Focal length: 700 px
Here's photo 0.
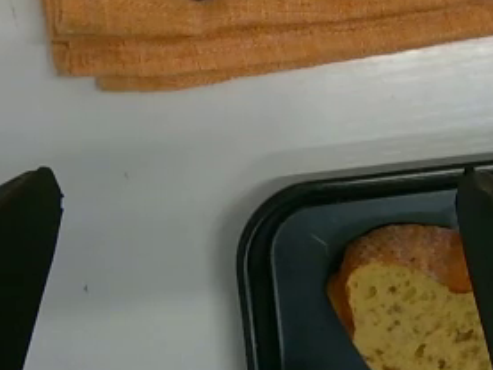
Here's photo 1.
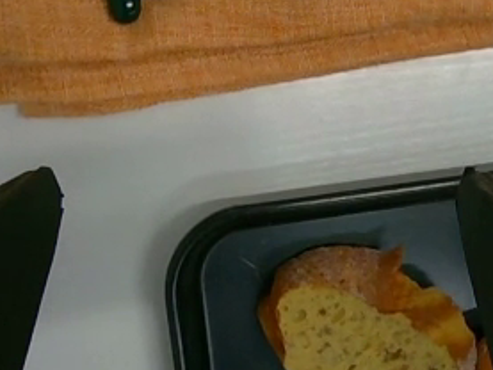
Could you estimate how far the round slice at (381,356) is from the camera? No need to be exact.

33 cm

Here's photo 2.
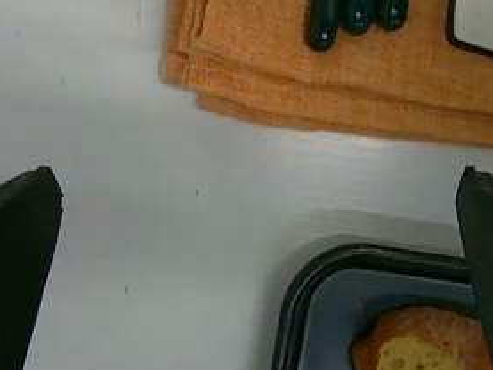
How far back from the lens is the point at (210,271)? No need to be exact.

35 cm

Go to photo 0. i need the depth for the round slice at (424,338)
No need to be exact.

32 cm

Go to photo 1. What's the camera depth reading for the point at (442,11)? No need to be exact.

31 cm

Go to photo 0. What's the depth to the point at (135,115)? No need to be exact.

33 cm

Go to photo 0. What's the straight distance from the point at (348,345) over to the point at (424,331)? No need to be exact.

4 cm

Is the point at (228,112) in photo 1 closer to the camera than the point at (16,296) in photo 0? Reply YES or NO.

NO

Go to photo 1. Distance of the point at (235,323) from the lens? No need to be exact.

35 cm

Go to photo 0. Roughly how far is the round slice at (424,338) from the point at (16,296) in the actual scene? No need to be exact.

23 cm

